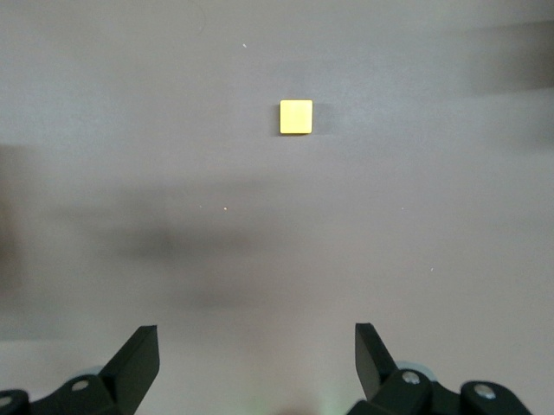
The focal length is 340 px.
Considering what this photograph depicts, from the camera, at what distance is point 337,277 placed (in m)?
0.620

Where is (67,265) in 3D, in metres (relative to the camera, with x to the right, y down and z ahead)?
(-0.406, 0.110, 0.639)

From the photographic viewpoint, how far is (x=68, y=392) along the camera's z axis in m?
0.101

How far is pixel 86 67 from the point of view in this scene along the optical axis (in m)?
0.561

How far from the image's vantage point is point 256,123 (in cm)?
56.9

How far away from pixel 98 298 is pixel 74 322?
0.252ft

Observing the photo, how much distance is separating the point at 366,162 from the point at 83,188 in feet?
1.668

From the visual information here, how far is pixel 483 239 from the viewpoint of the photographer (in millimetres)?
593

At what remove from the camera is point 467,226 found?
23.19 inches

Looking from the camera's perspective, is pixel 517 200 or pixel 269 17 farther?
pixel 517 200

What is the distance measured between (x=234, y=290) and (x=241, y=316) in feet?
0.177

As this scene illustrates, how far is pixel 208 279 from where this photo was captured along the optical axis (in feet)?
2.073

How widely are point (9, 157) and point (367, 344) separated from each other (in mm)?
714

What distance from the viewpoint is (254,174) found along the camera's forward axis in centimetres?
58.7

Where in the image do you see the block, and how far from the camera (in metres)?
(296,117), 0.524 metres

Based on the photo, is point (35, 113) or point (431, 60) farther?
point (35, 113)

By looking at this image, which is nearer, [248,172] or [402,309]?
[248,172]

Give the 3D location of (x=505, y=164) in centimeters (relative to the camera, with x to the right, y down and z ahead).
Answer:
(38.5, -7.5, 56.4)
